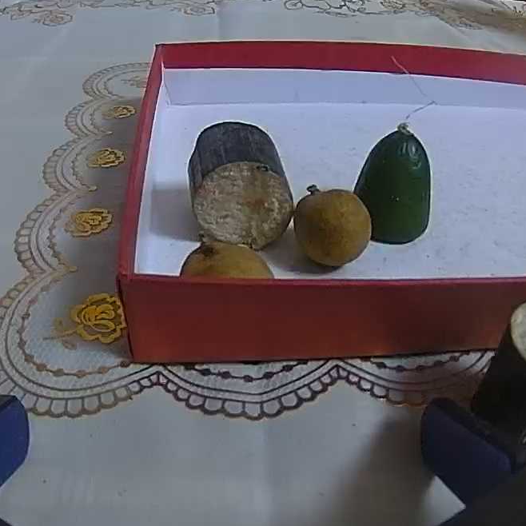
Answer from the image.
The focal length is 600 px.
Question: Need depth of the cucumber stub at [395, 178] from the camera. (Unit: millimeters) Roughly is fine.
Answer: 200

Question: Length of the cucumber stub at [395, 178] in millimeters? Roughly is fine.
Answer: 39

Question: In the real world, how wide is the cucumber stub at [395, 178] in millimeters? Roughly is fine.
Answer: 26

